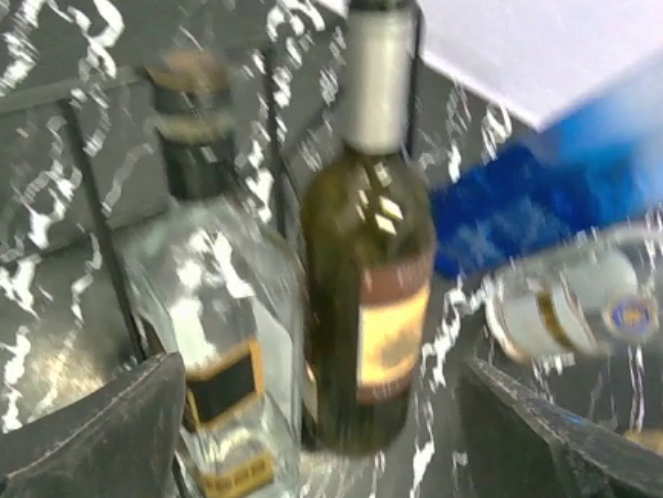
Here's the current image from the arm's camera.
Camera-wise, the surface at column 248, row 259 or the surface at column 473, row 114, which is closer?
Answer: the surface at column 248, row 259
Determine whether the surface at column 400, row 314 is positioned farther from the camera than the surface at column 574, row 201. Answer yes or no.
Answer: no
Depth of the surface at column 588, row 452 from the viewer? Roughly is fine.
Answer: ~8 centimetres
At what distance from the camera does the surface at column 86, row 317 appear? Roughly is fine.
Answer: ~39 centimetres
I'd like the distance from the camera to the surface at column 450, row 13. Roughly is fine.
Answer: ~53 centimetres
